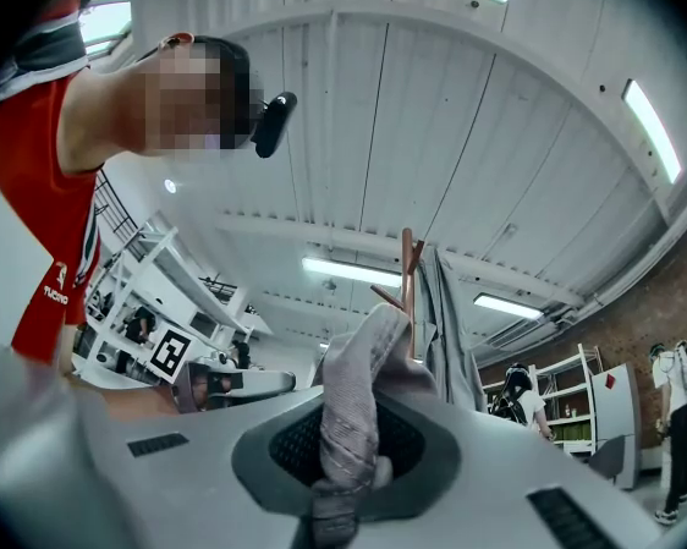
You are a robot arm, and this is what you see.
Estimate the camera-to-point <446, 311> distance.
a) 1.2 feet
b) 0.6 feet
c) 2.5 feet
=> a) 1.2 feet
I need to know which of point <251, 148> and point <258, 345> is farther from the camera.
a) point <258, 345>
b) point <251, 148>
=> a) point <258, 345>
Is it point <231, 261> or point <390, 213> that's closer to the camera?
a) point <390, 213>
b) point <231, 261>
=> a) point <390, 213>
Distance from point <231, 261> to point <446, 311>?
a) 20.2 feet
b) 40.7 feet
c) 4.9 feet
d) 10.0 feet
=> d) 10.0 feet
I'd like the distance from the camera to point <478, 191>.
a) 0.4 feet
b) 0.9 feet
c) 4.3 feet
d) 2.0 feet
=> c) 4.3 feet
